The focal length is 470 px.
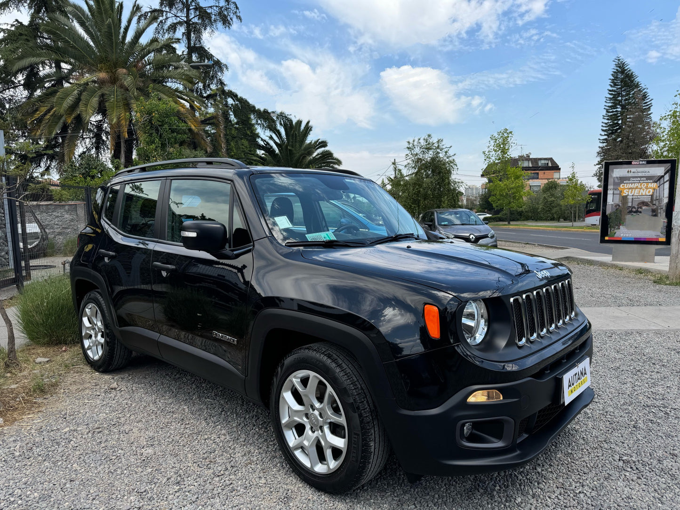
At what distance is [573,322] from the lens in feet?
9.30

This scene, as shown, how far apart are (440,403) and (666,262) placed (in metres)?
13.0

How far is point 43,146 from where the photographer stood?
5.22 meters

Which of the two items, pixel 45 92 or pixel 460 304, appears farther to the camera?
pixel 45 92

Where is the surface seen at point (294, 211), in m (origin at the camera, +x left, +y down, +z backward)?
(0.30, -0.28, -3.08)

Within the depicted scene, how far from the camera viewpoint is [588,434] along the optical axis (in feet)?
10.3

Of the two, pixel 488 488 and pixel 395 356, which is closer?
pixel 395 356

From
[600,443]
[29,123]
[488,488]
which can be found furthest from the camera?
[29,123]

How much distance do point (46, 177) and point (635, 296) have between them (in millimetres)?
9207

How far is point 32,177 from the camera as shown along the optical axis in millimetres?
5941

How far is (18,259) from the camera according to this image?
25.7 ft

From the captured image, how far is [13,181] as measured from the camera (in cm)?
735

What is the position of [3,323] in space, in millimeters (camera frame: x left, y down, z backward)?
(4459, 914, -6180)

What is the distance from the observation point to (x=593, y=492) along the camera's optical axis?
2510mm

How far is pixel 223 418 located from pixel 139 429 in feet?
1.89

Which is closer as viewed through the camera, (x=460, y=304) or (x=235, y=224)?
(x=460, y=304)

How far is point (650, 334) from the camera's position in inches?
220

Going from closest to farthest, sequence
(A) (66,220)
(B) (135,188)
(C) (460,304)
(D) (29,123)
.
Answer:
(C) (460,304)
(B) (135,188)
(A) (66,220)
(D) (29,123)

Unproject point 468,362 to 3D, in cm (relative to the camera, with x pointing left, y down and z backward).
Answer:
(-57, 48, -208)

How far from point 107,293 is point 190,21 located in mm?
29445

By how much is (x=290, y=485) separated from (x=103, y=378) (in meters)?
2.53

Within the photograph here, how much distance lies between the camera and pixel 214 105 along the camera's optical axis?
2423cm

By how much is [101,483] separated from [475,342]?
2.22m
